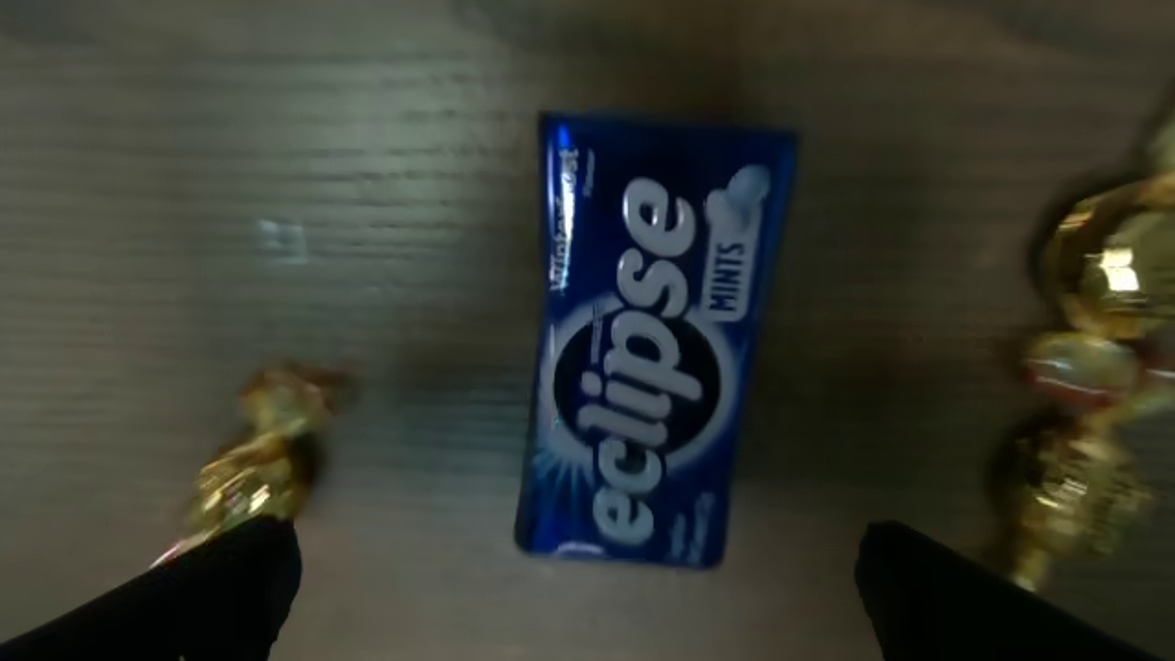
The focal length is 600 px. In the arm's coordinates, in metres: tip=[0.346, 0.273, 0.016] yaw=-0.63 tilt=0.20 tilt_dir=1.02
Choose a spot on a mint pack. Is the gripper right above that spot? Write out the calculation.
Mint pack: at (665, 338)
Going straight down, the gripper lands at: (586, 520)
Error right in the picture ≈ 0.011 m
Error up in the picture ≈ 0.032 m
Picture right, in the arm's axes = (cos(yaw), sin(yaw)) = (cos(-0.63), sin(-0.63)) = (0.808, -0.589)
Picture up, in the arm's axes = (-sin(yaw), cos(yaw)) = (0.589, 0.808)
Move = error right × picture right + error up × picture up = 0.011 × (0.808, -0.589) + 0.032 × (0.589, 0.808) = (0.028, 0.019) m
Target = tip + move = (0.346, 0.273) + (0.028, 0.019) = (0.374, 0.292) m
Distance to move = √(0.028² + 0.019²) = 0.034 m
Lined up (within 0.02 m)? 0.034 ≥ 0.02, so no
